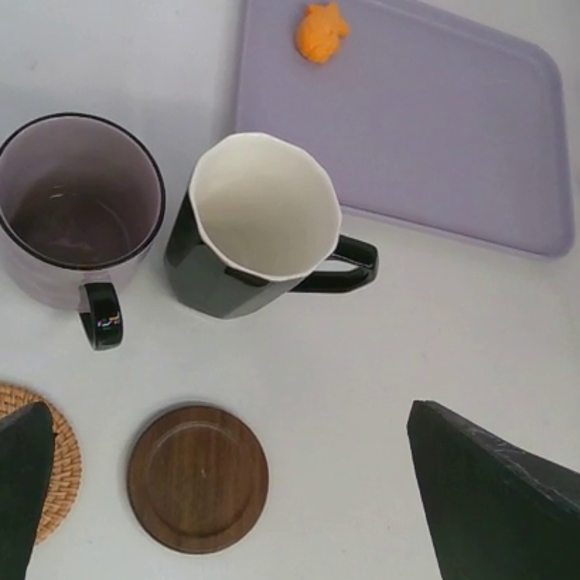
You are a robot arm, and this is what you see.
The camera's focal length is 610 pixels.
> Ignore everything else; how wide is the dark wooden coaster seen at (198, 466)? In inches, please. Leave out the unit.
3.5
> depth from camera for the mauve mug seen at (74, 176)
In inches, please. Leave out the unit.
14.6
> So how far away from us is the lilac tray in this picture? In inches, please. Leave out the unit.
20.0
